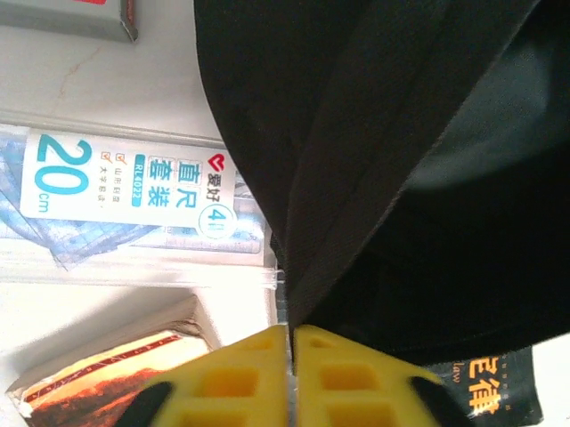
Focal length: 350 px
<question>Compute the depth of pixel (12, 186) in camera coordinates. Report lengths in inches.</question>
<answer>7.1 inches.</answer>
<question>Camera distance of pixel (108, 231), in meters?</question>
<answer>0.195 meters.</answer>
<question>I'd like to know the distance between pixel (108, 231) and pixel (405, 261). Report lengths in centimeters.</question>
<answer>17.2 centimeters.</answer>
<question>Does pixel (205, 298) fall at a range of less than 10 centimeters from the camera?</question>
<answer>No.</answer>
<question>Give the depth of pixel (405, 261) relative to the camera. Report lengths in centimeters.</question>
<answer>20.8 centimeters.</answer>
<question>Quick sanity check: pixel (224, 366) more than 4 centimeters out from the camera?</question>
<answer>Yes.</answer>
